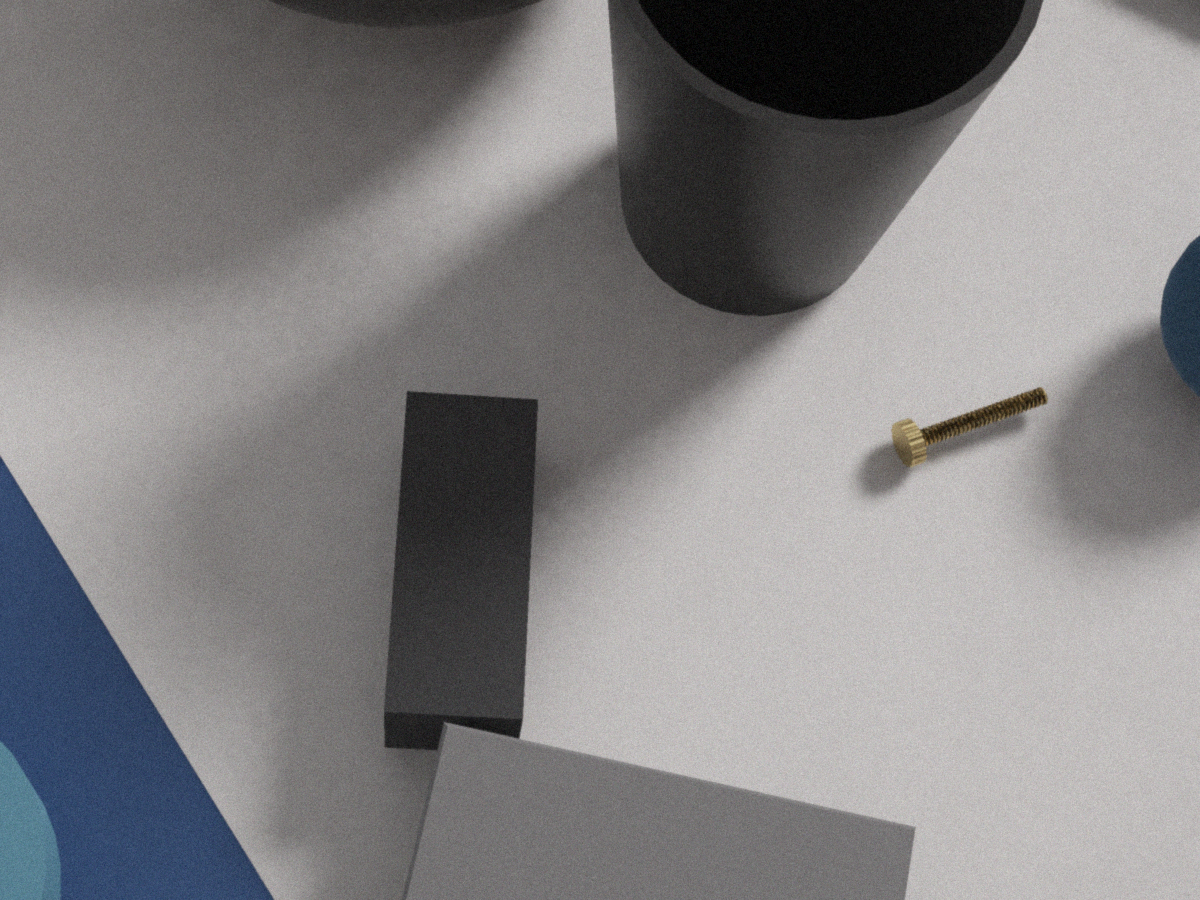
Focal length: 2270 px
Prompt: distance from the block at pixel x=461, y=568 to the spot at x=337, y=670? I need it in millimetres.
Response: Roughly 36 millimetres in a straight line.

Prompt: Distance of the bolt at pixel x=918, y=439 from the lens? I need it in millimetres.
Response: The depth is 456 millimetres.

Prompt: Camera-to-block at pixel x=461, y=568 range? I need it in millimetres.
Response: Roughly 421 millimetres.

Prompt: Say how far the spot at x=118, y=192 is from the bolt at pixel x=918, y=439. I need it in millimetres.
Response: That's roughly 173 millimetres.

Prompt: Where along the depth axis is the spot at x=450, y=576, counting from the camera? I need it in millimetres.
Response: Roughly 420 millimetres.

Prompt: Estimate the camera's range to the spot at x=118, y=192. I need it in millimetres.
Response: About 472 millimetres from the camera.

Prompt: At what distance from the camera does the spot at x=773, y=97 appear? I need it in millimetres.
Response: Roughly 489 millimetres from the viewpoint.

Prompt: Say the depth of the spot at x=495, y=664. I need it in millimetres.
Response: The spot at x=495, y=664 sits about 414 millimetres away.

